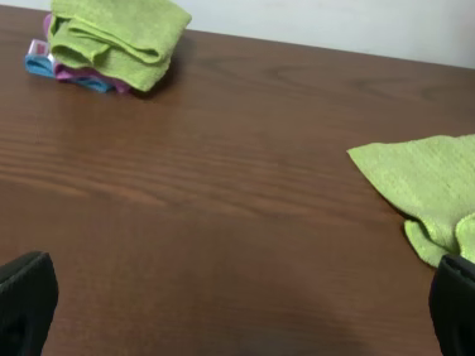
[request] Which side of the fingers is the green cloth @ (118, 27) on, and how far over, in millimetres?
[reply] From here, 121mm left.
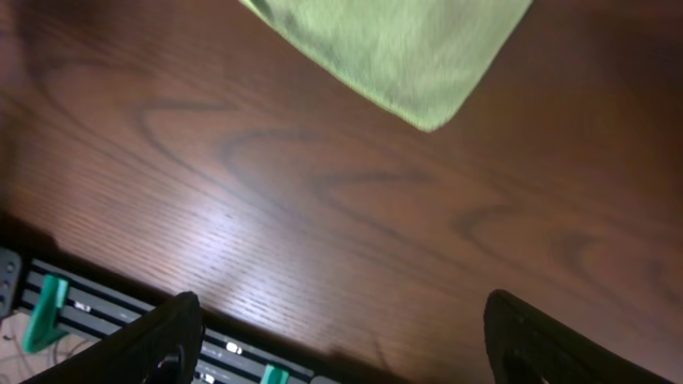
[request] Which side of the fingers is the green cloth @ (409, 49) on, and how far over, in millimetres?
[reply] From here, 62mm right.
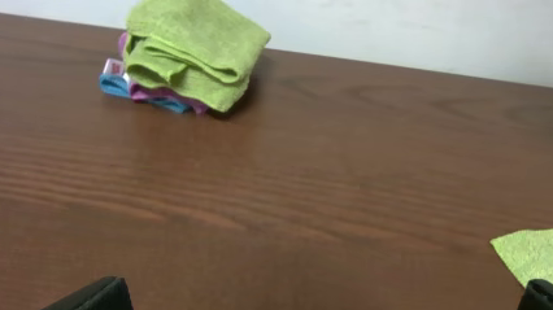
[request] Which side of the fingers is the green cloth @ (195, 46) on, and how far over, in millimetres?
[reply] From here, 121mm left.
